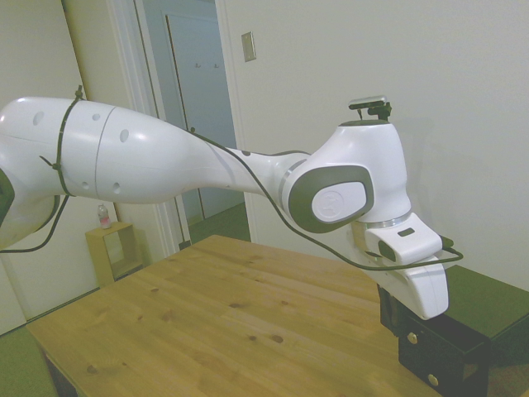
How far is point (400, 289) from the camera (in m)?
0.442
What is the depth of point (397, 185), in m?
0.416
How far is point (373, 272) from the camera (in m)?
0.508
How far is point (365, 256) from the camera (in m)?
0.518
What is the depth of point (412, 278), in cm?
39.4
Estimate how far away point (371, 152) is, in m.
0.402
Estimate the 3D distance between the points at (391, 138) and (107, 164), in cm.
32.8
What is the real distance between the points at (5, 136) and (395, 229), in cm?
44.8
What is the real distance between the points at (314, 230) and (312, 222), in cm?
1.5
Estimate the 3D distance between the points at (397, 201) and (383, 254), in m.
0.072
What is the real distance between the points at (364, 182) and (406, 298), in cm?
17.2
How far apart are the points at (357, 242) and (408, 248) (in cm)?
8.3
